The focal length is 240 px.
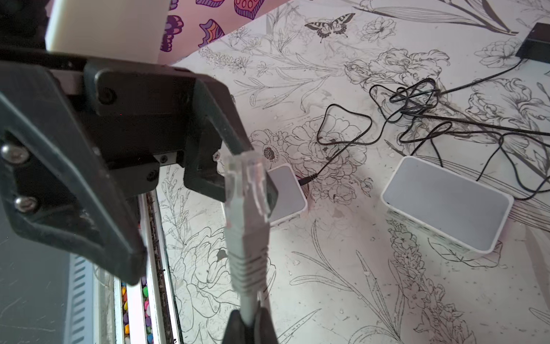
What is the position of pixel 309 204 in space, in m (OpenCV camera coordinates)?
(0.043, 0.040, 0.321)

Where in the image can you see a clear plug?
(246,183)

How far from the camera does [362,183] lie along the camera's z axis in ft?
1.067

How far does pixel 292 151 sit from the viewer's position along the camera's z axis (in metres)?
0.367

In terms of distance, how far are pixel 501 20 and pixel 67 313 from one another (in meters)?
0.736

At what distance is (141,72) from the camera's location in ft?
0.369

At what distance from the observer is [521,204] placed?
0.943ft

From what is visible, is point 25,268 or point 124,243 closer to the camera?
point 124,243

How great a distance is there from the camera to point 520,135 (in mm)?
316

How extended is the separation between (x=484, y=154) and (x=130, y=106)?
14.83 inches

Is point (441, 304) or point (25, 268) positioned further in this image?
point (25, 268)

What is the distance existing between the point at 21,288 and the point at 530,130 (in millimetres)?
689

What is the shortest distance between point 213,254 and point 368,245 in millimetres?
188

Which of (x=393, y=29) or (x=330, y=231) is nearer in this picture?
(x=330, y=231)

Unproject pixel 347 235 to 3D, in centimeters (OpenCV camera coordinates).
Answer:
(8.3, 7.0, 29.6)

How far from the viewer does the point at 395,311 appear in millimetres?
253

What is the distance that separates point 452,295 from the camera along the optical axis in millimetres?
254

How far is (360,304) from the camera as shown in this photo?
0.260m
